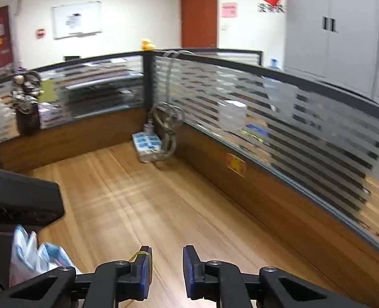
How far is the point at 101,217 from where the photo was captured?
0.587 metres

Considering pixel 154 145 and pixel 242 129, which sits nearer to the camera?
pixel 242 129

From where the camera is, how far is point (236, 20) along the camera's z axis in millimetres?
2923

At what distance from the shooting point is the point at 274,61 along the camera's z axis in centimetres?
260.3

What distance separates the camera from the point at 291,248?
1.673 ft

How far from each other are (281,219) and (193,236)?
0.203 meters

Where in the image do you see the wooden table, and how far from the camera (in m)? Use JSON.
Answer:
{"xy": [141, 204], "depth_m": 0.640}

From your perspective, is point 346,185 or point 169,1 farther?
point 169,1

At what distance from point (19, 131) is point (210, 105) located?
60.4cm

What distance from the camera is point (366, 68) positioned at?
1.462m

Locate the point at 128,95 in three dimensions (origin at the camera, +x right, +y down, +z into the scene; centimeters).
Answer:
(-22.3, -22.1, 91.9)

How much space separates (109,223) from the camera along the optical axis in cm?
57.2

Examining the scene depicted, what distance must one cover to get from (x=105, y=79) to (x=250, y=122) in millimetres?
549

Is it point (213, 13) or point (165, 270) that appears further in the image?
point (213, 13)

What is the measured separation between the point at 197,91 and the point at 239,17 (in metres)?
2.754

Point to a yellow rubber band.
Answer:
(141, 252)

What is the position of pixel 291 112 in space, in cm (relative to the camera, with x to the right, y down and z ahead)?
(19.9, -8.4, 46.9)

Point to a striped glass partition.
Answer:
(278, 122)

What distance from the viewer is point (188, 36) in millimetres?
3820

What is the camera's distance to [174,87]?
0.790 meters
